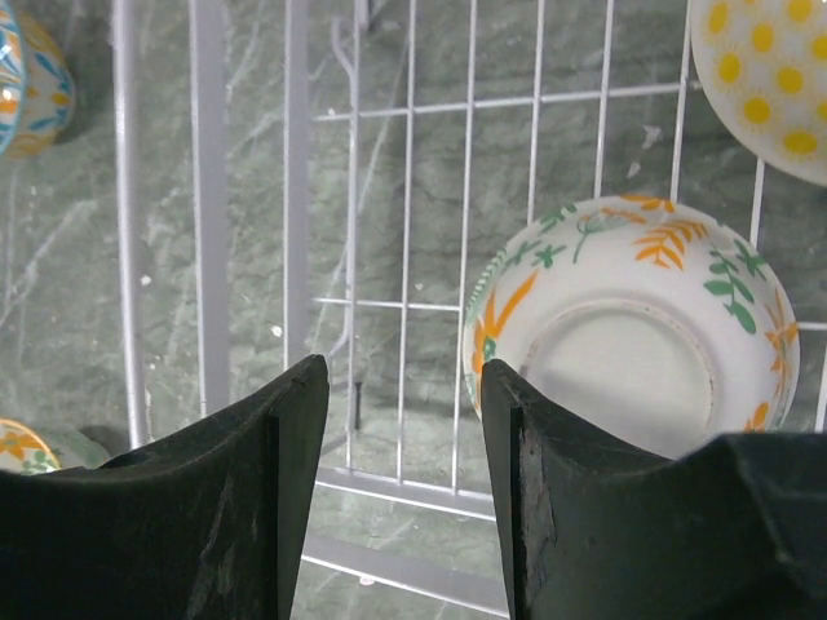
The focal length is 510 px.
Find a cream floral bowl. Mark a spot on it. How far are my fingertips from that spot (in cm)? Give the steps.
Where the fingertips would meet: at (412, 363), depth ~ 14.9 cm
Cream floral bowl: at (638, 313), depth ~ 14.6 cm
Forward = object depth - fingertip depth = 14.6 - 14.9 = -0.3 cm
Right of the fingertips ~ 6.5 cm
Down from the fingertips ~ -1.5 cm
Total distance = sqrt(forward**2 + right**2 + down**2) = sqrt((-0.3)**2 + 6.5**2 + (-1.5)**2) = 6.7 cm
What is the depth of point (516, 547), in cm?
9.1
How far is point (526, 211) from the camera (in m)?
0.248
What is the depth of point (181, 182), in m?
0.325
